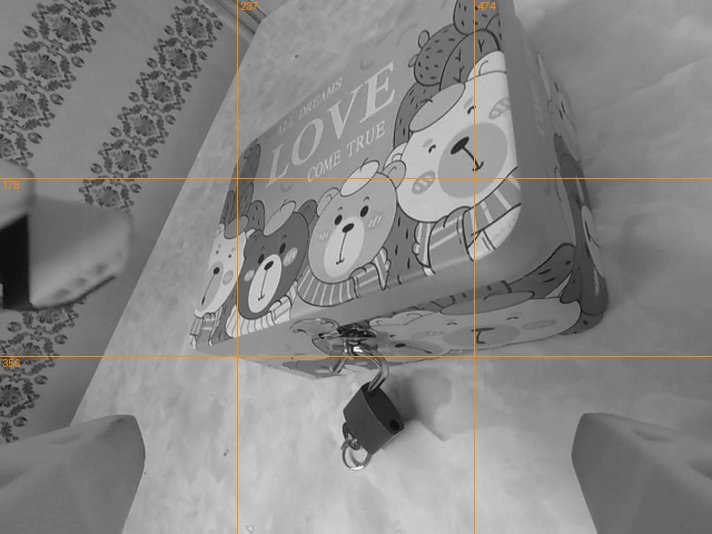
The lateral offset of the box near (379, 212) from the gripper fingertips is 0.7 cm right.
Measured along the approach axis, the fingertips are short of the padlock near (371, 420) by 6.9 cm.
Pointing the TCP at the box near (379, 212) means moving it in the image up.
